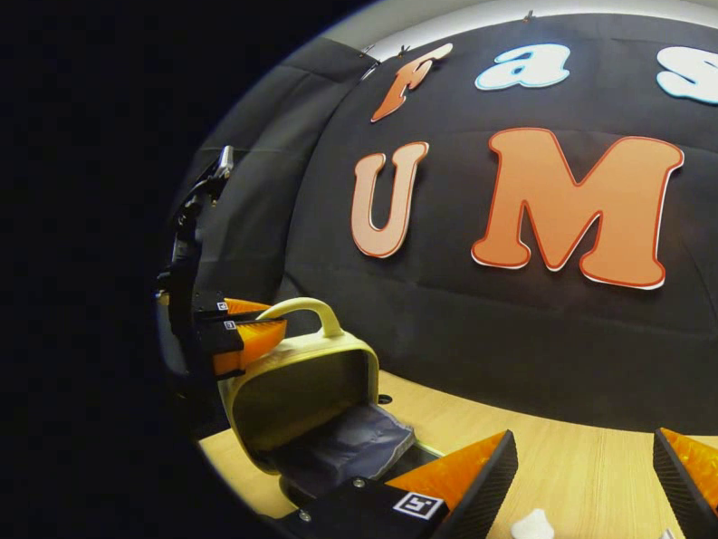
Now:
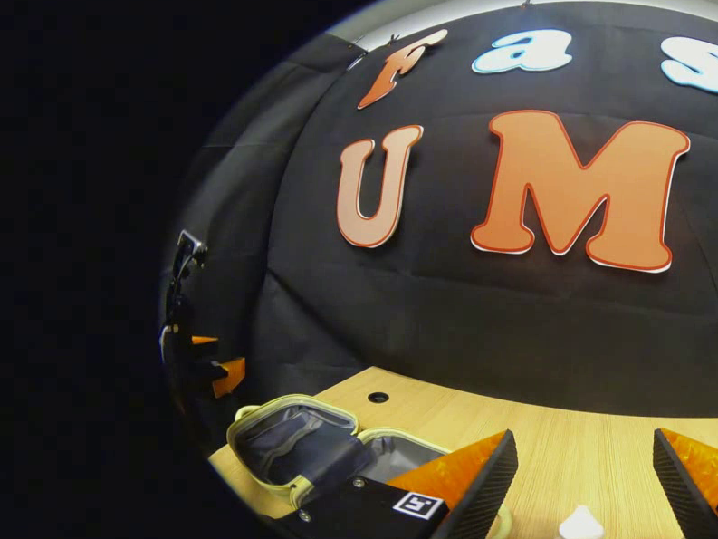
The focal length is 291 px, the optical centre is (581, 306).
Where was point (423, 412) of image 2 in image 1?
[424, 416]
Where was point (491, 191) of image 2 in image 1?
[490, 207]
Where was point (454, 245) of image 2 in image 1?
[456, 259]
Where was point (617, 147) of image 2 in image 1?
[611, 163]
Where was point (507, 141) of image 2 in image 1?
[505, 159]
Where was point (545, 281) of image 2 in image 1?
[541, 295]
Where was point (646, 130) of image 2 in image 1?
[640, 146]
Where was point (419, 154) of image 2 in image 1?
[426, 169]
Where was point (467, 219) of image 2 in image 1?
[468, 234]
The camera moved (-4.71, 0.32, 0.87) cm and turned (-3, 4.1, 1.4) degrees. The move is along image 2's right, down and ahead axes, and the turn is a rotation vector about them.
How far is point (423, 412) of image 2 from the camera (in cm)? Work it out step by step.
Match in image 1: (424, 416)
Lens distortion: too large to triangulate
Estimated depth: about 51.6 cm
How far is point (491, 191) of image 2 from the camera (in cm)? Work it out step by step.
Match in image 1: (490, 207)
Lens distortion: too large to triangulate
Estimated depth: about 45.2 cm
